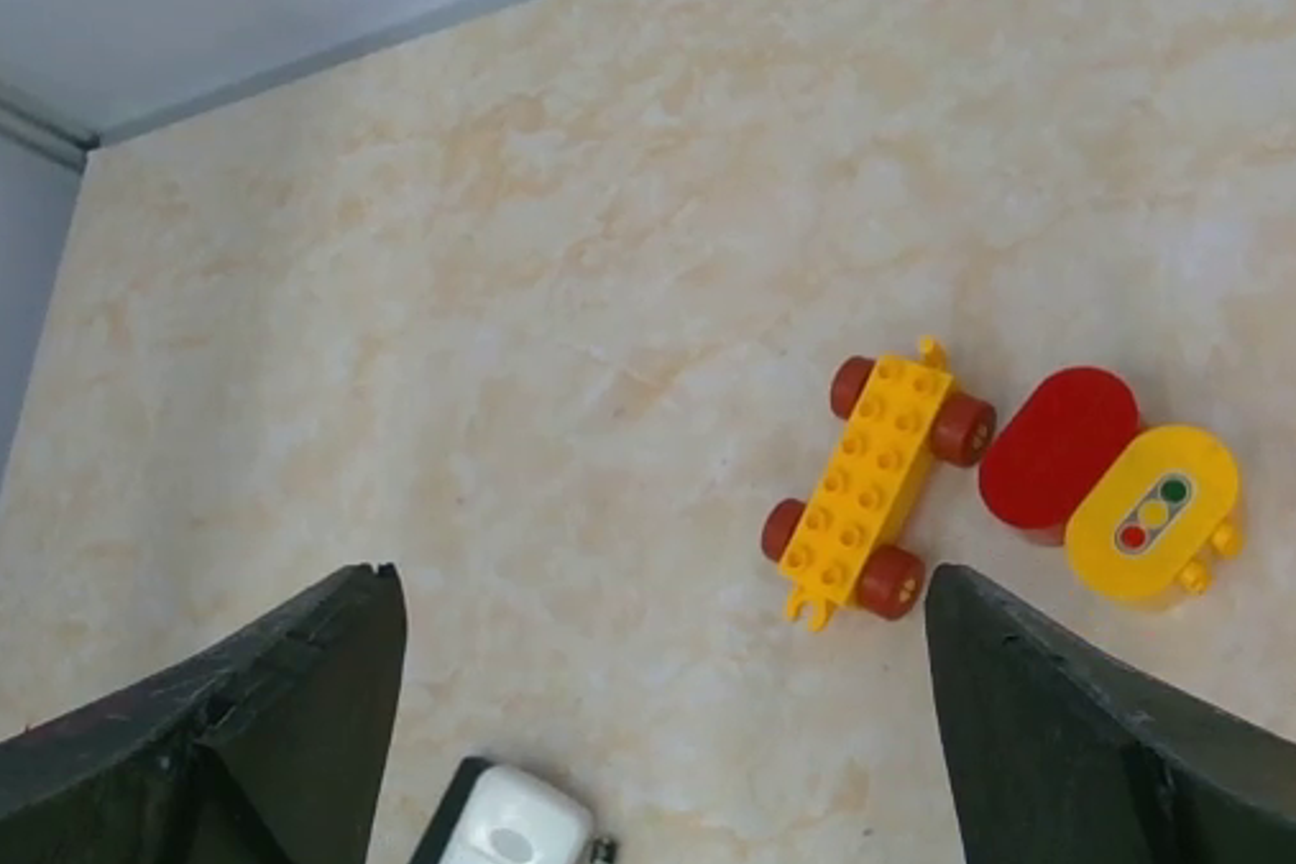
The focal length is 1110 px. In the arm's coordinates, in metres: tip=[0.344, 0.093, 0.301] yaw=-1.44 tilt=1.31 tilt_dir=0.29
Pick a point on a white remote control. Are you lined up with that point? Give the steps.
White remote control: pixel (525, 839)
Going straight down, the gripper lands at: (1098, 776)
Offset right in the picture ≈ -0.229 m
Offset up in the picture ≈ -0.015 m
Picture right, in the arm's axes = (cos(yaw), sin(yaw)) = (cos(-1.44), sin(-1.44)) = (0.130, -0.991)
Picture up, in the arm's axes = (-sin(yaw), cos(yaw)) = (0.991, 0.130)
Move = offset right × picture right + offset up × picture up = -0.229 × (0.130, -0.991) + (-0.015) × (0.991, 0.130) = (-0.045, 0.225) m
Goal = tip + move = (0.344, 0.093) + (-0.045, 0.225) = (0.299, 0.318) m
Distance to move = √((-0.045)² + 0.225²) = 0.229 m
Lined up (within 0.02 m)? 0.229 ≥ 0.02, so no
